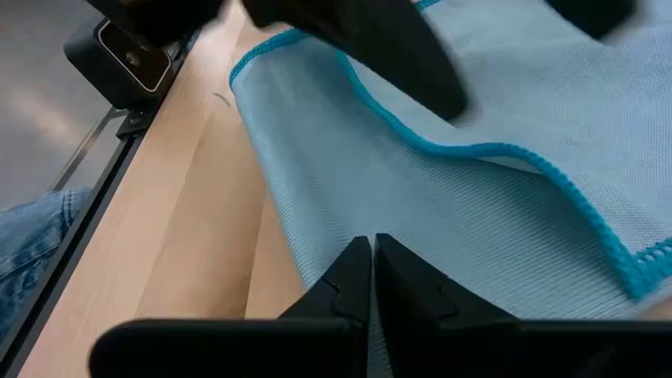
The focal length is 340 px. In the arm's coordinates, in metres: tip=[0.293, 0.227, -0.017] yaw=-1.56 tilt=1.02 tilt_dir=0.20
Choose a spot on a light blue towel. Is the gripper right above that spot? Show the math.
Light blue towel: pixel (494, 221)
Spot straight below the gripper: (370, 248)
Error right in the picture: about 0.039 m
Error up in the picture: about 0.004 m
Picture right, in the arm's axes = (cos(yaw), sin(yaw)) = (cos(-1.56), sin(-1.56)) = (0.011, -1.000)
Picture up, in the arm's axes = (-sin(yaw), cos(yaw)) = (1.000, 0.011)
Move = error right * picture right + error up * picture up = 0.039 * (0.011, -1.000) + 0.004 * (1.000, 0.011) = (0.004, -0.039) m
Target = tip + move = (0.293, 0.227) + (0.004, -0.039) = (0.297, 0.188) m
Distance to move = sqrt(0.004^2 + (-0.039)^2) = 0.039 m
Lined up (within 0.02 m)? 0.039 >= 0.02, so no
